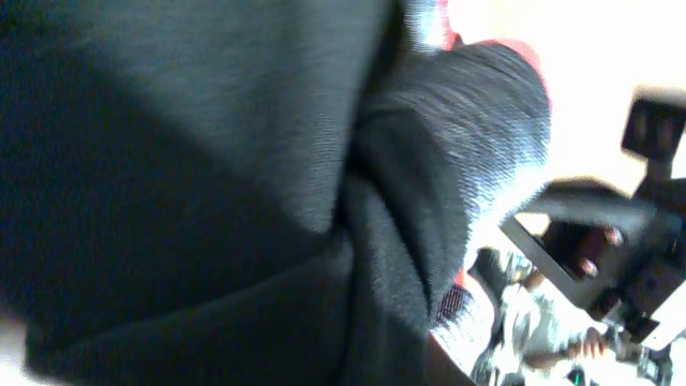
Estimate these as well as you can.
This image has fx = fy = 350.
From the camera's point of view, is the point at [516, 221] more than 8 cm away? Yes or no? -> yes
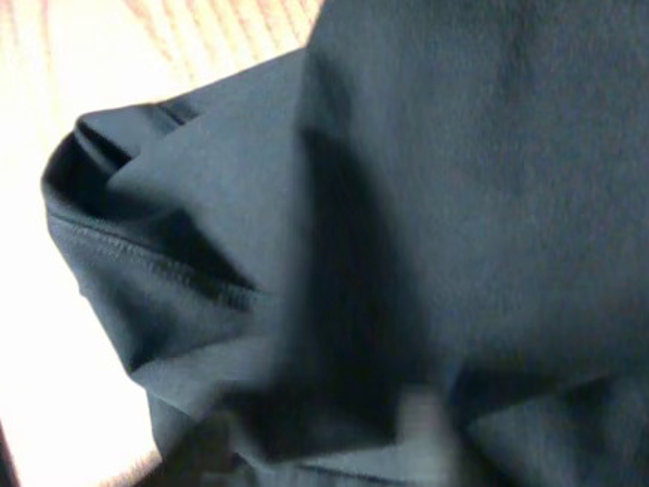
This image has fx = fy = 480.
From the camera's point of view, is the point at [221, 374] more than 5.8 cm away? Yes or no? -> yes
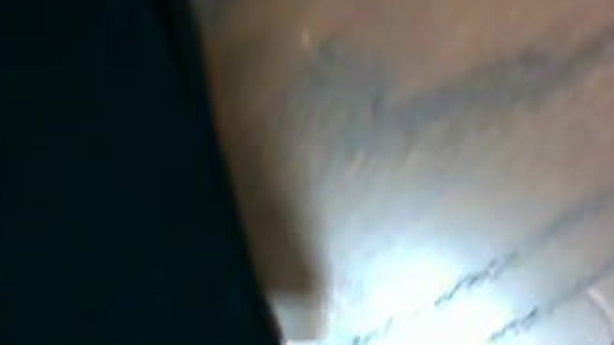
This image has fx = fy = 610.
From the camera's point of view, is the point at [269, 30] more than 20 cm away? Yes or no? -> no
